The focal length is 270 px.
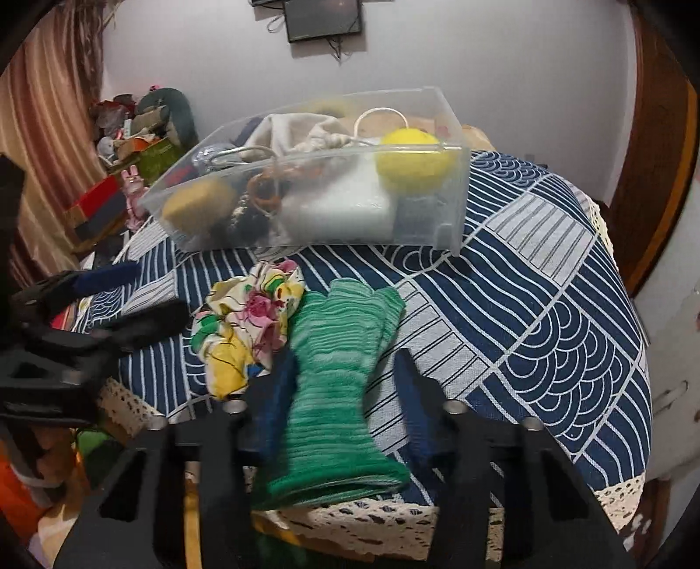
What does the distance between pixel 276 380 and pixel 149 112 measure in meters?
2.011

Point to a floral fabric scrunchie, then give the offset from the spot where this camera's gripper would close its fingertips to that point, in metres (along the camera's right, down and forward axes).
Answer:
(249, 324), offset (-0.048, -0.020, 0.001)

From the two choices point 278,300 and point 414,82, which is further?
point 414,82

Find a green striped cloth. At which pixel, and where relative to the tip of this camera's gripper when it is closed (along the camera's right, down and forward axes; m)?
(337, 372), offset (-0.003, -0.004, -0.024)

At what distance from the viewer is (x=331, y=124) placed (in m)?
0.191

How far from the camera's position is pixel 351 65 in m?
1.095

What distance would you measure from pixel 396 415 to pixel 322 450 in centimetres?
4.1

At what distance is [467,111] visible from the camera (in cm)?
118.9

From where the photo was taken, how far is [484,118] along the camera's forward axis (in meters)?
1.193

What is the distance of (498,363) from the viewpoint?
11.7 centimetres

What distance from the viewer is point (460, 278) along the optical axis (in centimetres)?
15.6

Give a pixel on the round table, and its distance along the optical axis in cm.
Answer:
[546,280], 13.7 cm

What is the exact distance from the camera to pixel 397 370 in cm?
10.7

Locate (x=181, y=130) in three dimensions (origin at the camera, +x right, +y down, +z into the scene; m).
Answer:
(-1.014, -1.013, 1.265)

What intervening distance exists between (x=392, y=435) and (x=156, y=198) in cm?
23.1

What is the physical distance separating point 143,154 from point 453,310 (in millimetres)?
1717

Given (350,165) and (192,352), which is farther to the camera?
(192,352)

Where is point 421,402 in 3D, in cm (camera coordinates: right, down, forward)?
(2.6, 3.6, 8.0)

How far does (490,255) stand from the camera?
0.522 ft

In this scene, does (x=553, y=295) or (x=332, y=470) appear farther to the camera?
(x=553, y=295)
